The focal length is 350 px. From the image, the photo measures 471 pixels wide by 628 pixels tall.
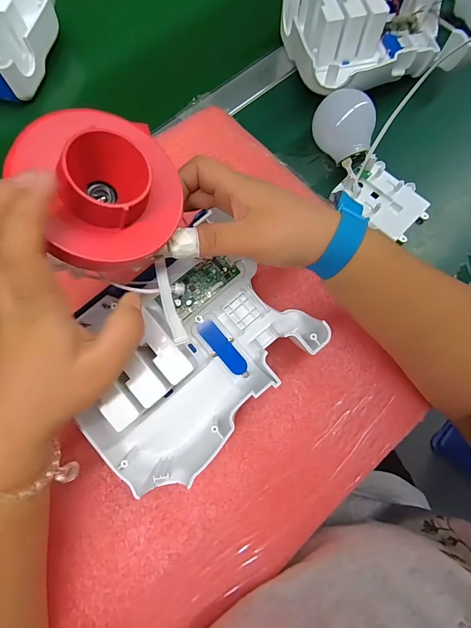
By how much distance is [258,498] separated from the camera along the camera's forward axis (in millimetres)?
275

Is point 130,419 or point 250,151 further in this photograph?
point 250,151

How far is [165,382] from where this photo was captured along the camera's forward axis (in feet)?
0.78

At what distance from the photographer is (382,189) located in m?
0.35

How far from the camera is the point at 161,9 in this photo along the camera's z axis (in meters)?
0.50

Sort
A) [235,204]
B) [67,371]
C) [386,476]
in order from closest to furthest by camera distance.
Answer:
[67,371], [235,204], [386,476]

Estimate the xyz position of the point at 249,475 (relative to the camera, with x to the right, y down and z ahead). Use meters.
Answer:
(0.011, 0.128, 0.280)

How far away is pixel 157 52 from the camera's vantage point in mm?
475

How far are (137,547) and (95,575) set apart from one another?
3.4 centimetres

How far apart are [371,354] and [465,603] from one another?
0.17m

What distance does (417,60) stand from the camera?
1.170 feet

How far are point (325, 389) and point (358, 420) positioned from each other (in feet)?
0.12

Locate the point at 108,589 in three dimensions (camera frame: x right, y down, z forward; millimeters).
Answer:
(-92, 201, 257)

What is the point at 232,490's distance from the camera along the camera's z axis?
276mm

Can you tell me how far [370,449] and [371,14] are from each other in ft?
1.38

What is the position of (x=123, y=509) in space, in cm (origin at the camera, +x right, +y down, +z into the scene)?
(-8.7, 15.1, 27.1)

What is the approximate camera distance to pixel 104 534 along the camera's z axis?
0.27m

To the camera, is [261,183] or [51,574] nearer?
[261,183]

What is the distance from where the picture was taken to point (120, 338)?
7.62 inches

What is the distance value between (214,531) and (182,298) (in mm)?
182

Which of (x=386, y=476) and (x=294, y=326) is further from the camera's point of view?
(x=386, y=476)

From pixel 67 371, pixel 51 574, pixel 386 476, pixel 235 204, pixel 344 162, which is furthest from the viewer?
pixel 386 476

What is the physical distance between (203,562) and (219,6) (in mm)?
685
